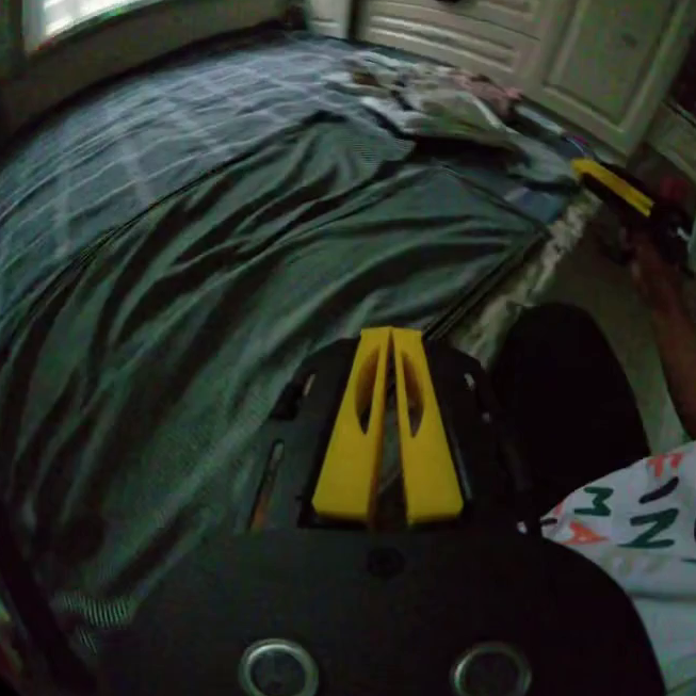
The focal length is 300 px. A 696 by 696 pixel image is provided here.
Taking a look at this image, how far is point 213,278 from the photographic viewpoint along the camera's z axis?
0.59 m

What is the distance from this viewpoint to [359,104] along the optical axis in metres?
1.07

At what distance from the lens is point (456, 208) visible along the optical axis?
0.76 metres

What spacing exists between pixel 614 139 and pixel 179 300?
216.1cm

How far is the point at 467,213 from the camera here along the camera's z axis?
0.75m

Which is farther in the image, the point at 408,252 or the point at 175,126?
the point at 175,126

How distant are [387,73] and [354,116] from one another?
1.209ft

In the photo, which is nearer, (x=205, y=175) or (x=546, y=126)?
(x=205, y=175)

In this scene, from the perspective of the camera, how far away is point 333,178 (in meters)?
0.79

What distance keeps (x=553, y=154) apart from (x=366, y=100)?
0.90 m

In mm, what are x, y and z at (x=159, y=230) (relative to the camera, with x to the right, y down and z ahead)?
(-477, -279, 638)

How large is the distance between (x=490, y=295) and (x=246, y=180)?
2.389ft

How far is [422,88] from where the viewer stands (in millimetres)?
878

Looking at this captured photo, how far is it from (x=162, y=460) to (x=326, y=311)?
14.83 inches

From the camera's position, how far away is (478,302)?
59.7 cm

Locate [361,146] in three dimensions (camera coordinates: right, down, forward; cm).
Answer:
(2.9, -69.0, 89.5)

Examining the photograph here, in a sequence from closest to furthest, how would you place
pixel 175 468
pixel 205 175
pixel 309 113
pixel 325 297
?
pixel 175 468
pixel 325 297
pixel 205 175
pixel 309 113

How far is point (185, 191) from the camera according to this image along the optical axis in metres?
0.72

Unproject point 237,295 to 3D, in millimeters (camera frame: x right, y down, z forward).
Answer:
(-215, -98, 558)

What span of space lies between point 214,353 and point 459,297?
1.582 feet

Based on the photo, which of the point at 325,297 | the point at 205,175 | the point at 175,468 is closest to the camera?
the point at 175,468

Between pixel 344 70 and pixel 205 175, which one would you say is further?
pixel 344 70

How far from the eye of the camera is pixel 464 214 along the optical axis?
74.4 cm
